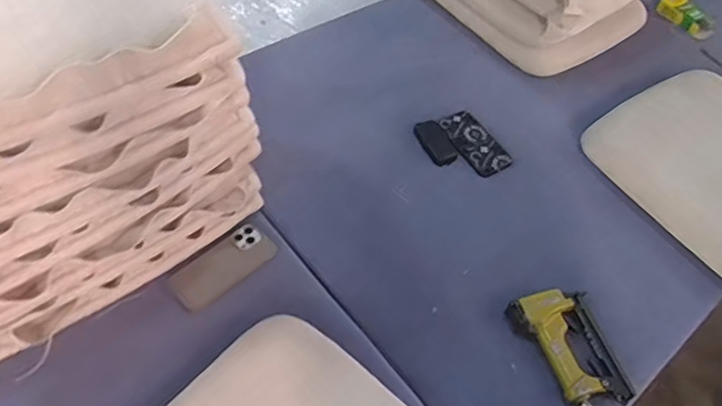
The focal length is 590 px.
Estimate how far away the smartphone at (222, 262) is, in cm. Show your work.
Edges: (176, 299), (266, 235)
Physical span across the line of sight ≈ 17.8 cm
Apparent span = sqrt((266 - 176)^2 + (299 - 235)^2) = 110 px
Distance = focal length * physical span / apparent span = 590 * 17.8 / 110 = 95.5 cm
